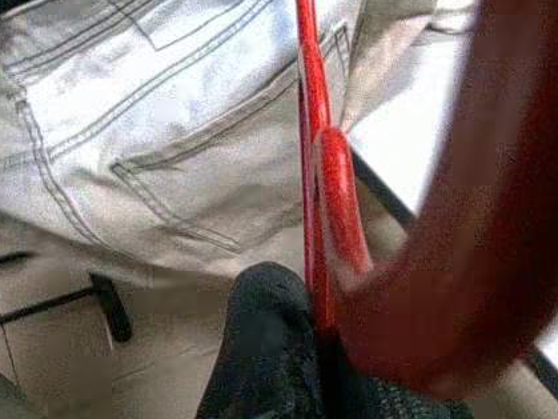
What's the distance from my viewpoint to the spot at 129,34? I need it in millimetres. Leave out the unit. 319
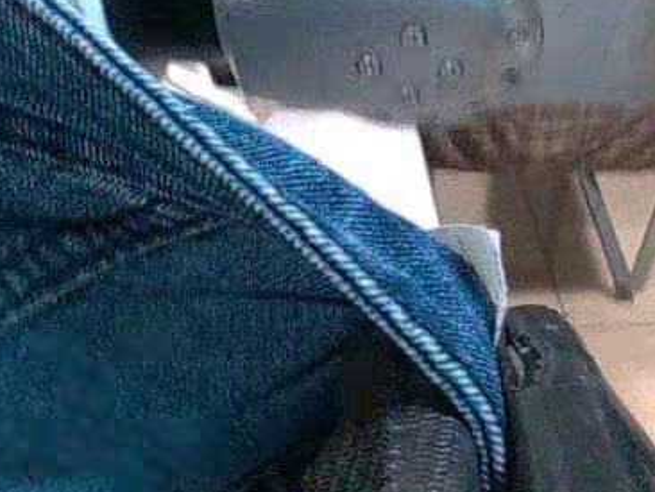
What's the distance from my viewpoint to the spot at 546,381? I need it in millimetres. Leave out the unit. 67
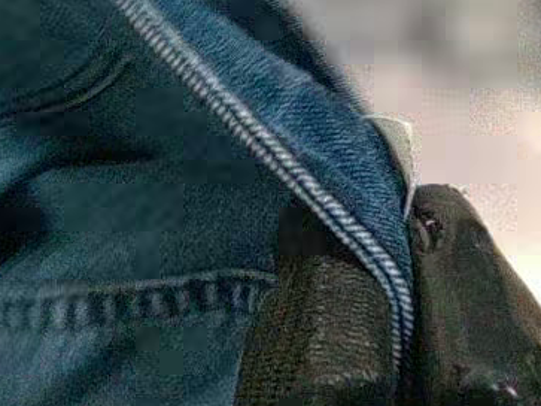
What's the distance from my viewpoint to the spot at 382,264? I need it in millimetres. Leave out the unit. 68
